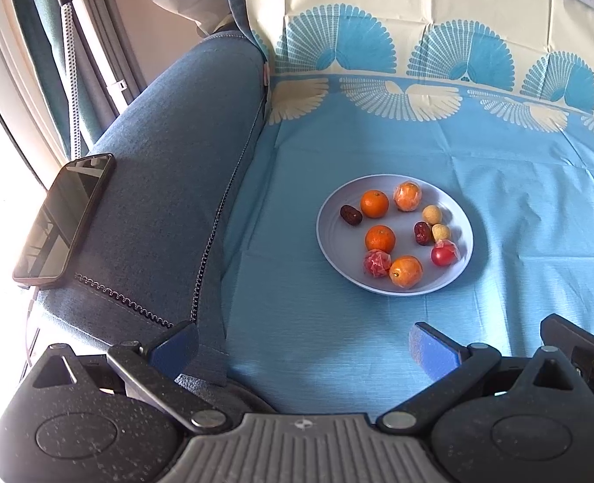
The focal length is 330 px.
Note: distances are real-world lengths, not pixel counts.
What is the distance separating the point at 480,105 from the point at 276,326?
1.971 feet

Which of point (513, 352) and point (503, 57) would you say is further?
point (503, 57)

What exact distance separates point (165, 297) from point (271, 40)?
1.830 feet

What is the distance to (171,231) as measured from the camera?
0.989ft

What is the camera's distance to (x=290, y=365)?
300 millimetres

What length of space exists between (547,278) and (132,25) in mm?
1140

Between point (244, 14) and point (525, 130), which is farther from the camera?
point (244, 14)

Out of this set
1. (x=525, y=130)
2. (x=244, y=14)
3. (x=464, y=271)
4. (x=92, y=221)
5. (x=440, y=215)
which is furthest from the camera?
(x=244, y=14)

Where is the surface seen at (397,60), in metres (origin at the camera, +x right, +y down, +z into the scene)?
(0.209, -0.381, 0.584)

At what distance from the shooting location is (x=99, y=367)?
0.273ft

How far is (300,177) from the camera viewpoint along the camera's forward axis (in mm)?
469

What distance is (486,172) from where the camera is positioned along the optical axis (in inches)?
17.46

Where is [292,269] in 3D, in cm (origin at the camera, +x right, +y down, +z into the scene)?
(-0.5, 3.2, 36.5)

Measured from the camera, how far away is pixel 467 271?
340 millimetres

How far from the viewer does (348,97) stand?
24.07 inches

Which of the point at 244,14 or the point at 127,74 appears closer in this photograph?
the point at 244,14

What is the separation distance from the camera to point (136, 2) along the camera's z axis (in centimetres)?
66.4

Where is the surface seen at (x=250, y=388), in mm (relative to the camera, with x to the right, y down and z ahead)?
(-45, 141, 289)

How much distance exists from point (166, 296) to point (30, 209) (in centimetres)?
89.1

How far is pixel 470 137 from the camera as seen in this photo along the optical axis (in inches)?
19.73

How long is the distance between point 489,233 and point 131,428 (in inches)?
16.69

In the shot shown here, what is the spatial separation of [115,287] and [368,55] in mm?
625

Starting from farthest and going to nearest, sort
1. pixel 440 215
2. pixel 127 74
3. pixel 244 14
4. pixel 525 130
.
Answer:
pixel 127 74
pixel 244 14
pixel 525 130
pixel 440 215
